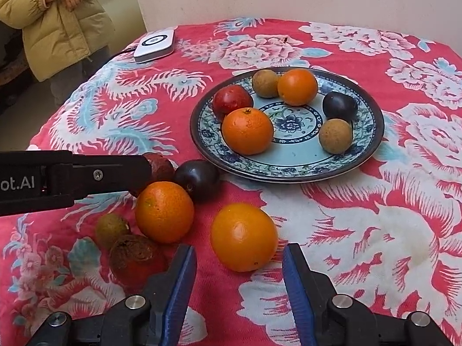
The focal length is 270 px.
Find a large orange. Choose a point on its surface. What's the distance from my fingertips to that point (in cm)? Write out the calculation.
Where the fingertips would meet: pixel (243, 256), depth ≈ 12.9 cm
Large orange: pixel (246, 129), depth ≈ 16.8 cm
Forward = object depth − fingertip depth = 16.8 − 12.9 = 3.9 cm
Right of the fingertips ≈ 0.2 cm
Down from the fingertips ≈ -7.0 cm
Distance = √(forward² + right² + down²) = √(3.9² + 0.2² + (-7.0)²) = 8.0 cm
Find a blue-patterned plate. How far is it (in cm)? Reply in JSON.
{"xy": [295, 159], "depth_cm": 17.7}
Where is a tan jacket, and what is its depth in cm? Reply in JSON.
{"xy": [59, 39], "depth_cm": 63.3}
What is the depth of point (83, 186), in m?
0.101
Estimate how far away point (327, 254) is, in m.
0.135
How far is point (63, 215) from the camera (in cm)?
17.7
